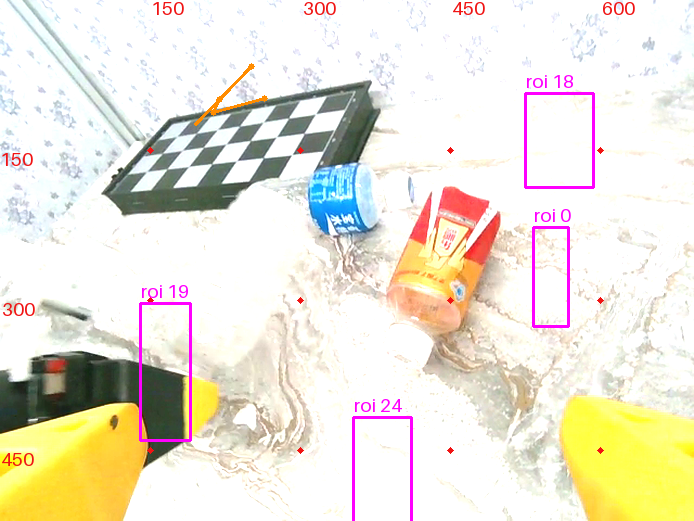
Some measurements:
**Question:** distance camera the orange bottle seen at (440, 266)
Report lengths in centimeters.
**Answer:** 28.3 centimeters

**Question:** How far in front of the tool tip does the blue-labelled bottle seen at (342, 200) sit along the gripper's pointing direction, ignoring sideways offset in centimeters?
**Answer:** 28.8 centimeters

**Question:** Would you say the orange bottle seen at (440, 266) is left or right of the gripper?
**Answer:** right

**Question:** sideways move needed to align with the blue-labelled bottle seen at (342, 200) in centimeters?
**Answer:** 0.5 centimeters to the left

